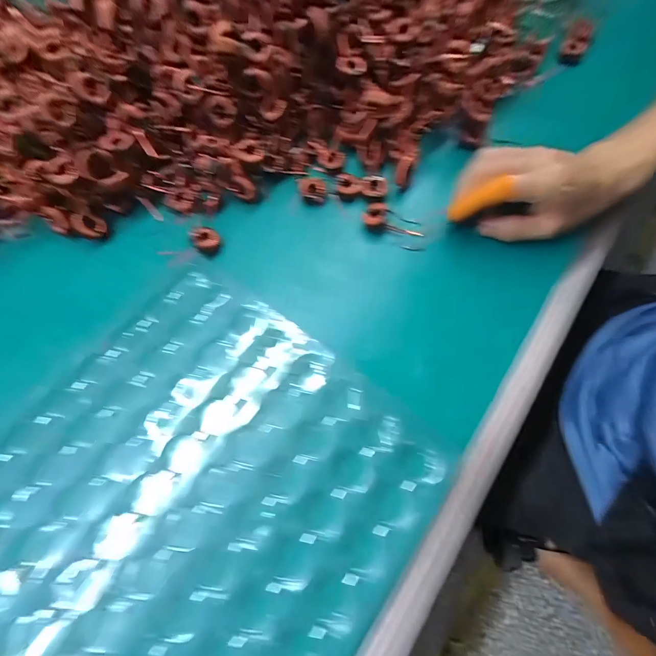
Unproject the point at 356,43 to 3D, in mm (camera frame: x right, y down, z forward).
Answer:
(28, -276, 294)

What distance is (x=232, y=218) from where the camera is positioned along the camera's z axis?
1.006 feet

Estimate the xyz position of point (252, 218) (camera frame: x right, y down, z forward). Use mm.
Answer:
(-77, -111, 308)

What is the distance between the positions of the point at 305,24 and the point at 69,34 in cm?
22.4

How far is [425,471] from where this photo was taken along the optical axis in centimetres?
21.6

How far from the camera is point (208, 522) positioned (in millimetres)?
207

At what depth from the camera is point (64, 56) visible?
0.27 meters

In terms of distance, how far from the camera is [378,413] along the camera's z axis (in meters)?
0.23

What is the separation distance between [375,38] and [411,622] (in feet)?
1.57

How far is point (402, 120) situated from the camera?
30.4cm

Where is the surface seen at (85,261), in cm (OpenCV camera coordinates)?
(-23.3, -6.3, 29.0)

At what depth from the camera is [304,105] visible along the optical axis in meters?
0.30

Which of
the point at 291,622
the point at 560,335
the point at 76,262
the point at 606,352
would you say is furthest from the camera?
the point at 606,352

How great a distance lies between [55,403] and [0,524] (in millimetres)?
84

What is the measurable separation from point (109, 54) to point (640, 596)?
684 mm

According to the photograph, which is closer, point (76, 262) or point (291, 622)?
point (291, 622)

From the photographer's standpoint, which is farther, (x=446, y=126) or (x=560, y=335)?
(x=446, y=126)

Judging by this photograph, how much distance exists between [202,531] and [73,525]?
0.302ft

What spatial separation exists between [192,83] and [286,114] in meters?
0.09

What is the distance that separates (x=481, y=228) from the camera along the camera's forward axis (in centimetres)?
28.5

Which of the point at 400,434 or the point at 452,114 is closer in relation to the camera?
the point at 400,434

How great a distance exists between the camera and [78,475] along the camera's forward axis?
8.73 inches

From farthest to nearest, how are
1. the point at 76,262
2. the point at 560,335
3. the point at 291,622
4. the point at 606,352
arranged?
the point at 606,352 → the point at 76,262 → the point at 560,335 → the point at 291,622
